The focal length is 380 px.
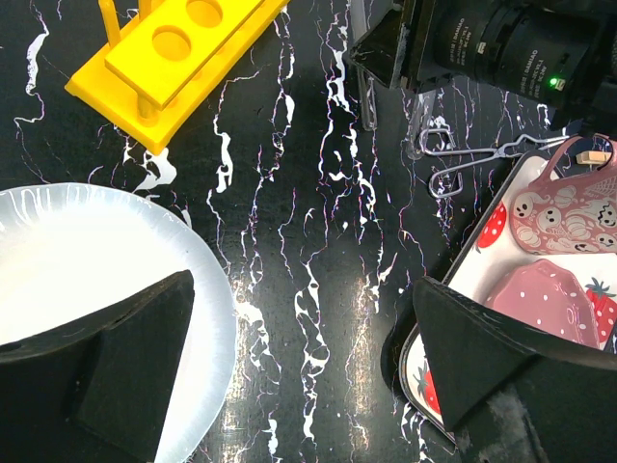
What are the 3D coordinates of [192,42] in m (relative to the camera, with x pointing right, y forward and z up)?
(-0.071, 0.225, 0.116)

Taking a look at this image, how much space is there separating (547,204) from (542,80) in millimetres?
209

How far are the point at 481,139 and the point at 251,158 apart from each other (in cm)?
28.8

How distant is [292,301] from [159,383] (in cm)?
22.4

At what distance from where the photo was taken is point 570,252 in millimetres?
408

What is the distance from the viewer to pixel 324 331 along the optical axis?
13.62 inches

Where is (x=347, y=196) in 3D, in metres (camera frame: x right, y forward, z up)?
(0.037, 0.368, 0.038)

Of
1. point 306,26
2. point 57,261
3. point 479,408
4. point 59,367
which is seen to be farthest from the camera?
point 306,26

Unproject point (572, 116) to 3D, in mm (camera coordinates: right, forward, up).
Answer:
(168, 239, 76)

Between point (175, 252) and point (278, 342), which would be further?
point (278, 342)

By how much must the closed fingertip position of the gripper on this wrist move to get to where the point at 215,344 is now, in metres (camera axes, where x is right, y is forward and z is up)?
(-0.066, 0.119, -0.059)

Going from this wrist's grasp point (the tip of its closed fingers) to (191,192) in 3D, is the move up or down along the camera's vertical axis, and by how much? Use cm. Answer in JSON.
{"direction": "up", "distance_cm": 5.4}

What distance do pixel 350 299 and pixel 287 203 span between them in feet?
0.36

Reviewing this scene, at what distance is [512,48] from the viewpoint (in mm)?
244

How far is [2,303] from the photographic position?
0.24 meters

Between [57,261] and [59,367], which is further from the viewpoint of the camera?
[57,261]

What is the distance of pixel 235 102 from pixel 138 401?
0.28 meters

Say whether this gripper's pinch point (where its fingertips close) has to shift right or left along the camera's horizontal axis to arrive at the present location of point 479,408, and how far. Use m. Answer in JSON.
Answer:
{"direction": "right", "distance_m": 0.045}

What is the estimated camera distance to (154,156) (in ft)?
0.98

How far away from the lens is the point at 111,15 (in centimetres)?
22.5

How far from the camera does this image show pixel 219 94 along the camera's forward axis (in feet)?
1.06

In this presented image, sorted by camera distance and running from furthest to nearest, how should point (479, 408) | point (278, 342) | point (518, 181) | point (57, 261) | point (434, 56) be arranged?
point (518, 181) > point (278, 342) > point (434, 56) > point (57, 261) > point (479, 408)

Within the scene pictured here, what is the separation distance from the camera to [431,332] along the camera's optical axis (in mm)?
129

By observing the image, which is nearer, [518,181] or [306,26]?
[306,26]

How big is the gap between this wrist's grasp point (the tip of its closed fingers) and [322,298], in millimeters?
203

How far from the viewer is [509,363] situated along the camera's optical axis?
0.265 ft

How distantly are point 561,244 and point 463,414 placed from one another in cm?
37.9
